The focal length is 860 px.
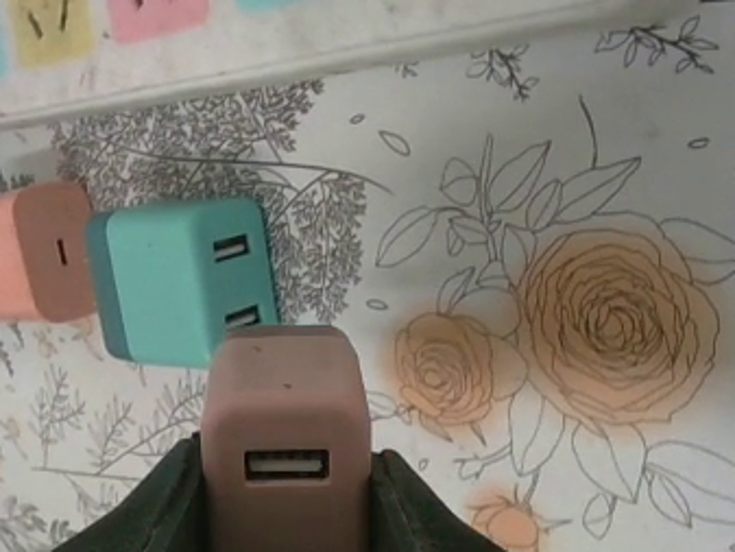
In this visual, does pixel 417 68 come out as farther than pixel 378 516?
Yes

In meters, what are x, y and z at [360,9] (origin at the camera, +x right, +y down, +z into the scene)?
(-0.001, -0.044, 0.148)

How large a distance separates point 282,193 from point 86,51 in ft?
0.185

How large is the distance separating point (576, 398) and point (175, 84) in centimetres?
10.6

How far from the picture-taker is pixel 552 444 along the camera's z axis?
17.8 centimetres

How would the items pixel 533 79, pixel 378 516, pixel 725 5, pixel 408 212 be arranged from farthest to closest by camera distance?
pixel 408 212 > pixel 533 79 > pixel 725 5 > pixel 378 516

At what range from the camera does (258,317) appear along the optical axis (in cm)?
21.5

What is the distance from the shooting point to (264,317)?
217 mm

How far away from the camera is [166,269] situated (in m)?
0.206

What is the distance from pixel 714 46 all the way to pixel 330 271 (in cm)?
9.7

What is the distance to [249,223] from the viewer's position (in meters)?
0.213

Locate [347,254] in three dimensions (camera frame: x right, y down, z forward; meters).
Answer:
(-0.005, -0.005, 0.203)

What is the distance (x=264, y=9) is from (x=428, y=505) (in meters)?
0.097

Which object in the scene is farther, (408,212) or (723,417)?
(408,212)

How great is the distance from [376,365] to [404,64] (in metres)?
0.069

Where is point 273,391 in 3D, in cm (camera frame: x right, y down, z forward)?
(-1.4, 1.7, 12.8)

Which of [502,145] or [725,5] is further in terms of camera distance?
[502,145]

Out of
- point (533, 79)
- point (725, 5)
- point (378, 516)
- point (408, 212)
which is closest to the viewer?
point (378, 516)

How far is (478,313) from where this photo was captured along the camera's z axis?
18.3 centimetres

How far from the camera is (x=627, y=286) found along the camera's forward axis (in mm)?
161

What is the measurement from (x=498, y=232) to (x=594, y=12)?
5.8cm

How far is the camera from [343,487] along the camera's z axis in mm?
127

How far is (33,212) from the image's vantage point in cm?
25.2
